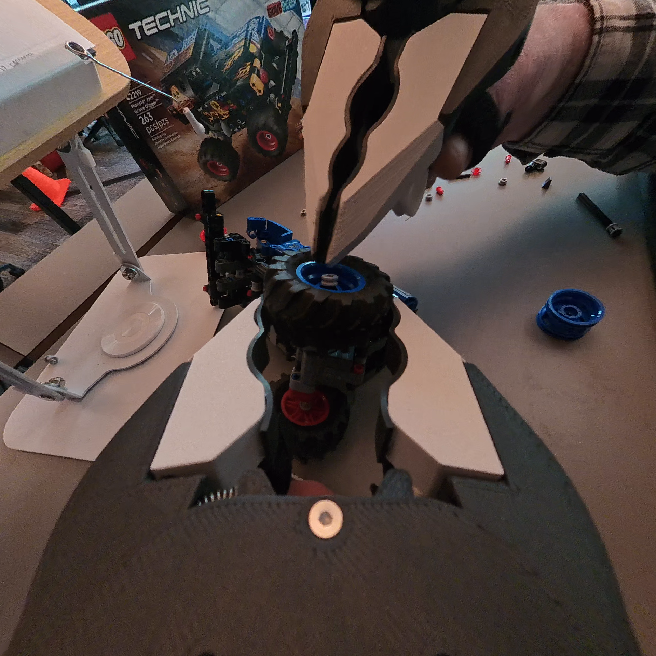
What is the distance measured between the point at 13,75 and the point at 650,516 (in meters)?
0.390

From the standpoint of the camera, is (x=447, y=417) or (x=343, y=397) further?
(x=343, y=397)

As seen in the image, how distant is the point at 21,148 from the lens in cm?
15.2

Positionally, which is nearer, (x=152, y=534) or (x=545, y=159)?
(x=152, y=534)

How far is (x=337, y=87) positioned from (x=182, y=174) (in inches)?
11.71

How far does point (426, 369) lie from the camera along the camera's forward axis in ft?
0.287

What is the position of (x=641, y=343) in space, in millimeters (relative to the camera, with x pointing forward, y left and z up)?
(182, -207, -10)

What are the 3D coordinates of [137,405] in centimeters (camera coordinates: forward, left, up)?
(22.5, 15.6, -6.3)

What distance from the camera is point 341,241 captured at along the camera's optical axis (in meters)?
0.111

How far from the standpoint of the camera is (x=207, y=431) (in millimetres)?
69

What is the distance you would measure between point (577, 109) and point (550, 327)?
13.6 cm

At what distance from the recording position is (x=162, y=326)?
262 millimetres

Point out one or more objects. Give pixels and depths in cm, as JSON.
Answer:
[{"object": "grey table", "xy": [497, 355], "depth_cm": 19.6}, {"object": "red-rimmed wheel", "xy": [305, 408], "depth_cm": 15.0}]

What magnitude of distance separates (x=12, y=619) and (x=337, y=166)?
307 mm

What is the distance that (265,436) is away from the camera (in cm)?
7.2

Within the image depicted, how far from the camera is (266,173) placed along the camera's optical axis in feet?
1.363

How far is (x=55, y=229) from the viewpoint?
2.122 m

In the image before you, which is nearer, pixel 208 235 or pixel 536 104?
pixel 536 104
